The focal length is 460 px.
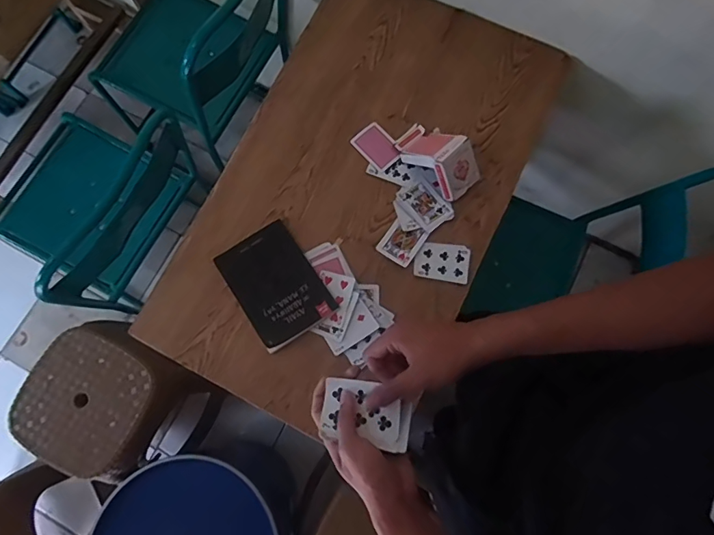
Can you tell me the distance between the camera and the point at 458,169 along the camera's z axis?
0.768 metres

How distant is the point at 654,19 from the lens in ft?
2.481

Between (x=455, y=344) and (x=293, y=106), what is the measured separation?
566 millimetres

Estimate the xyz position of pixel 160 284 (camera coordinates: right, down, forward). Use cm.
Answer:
(-33.8, 2.9, 78.6)

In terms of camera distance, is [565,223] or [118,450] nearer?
[118,450]

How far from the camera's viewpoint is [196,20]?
117.9 cm

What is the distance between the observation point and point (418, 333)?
489 millimetres

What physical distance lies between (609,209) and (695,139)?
0.648 ft

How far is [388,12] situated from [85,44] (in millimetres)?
1224

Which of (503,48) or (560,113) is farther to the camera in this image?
(560,113)

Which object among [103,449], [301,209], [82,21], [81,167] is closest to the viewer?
[301,209]

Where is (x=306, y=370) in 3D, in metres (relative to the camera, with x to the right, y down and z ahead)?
(-0.081, 0.165, 0.746)

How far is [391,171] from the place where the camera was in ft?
2.703

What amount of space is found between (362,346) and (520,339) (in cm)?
34.0

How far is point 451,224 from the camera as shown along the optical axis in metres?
0.802

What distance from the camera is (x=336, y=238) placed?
2.629 feet

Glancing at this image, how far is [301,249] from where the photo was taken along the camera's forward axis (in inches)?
32.02

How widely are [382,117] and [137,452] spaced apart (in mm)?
879

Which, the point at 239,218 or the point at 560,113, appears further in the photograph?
the point at 560,113

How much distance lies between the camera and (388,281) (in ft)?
2.560

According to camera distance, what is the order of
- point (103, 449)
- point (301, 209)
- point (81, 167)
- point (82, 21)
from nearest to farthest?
point (301, 209), point (103, 449), point (81, 167), point (82, 21)

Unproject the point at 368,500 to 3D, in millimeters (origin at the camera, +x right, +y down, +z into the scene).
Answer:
(11, 231, 467)

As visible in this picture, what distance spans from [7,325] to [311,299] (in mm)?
1269
